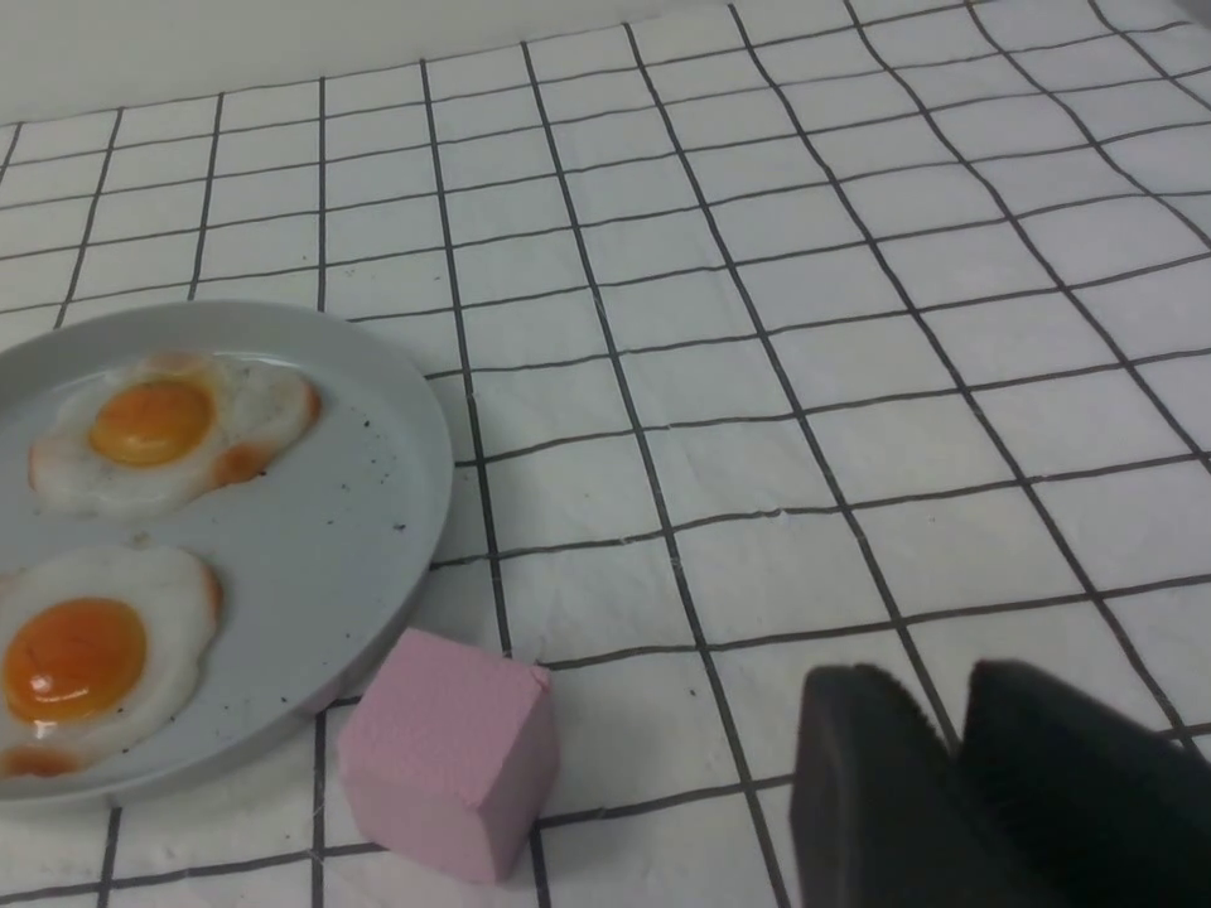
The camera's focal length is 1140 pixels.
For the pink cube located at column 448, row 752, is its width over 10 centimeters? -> nope
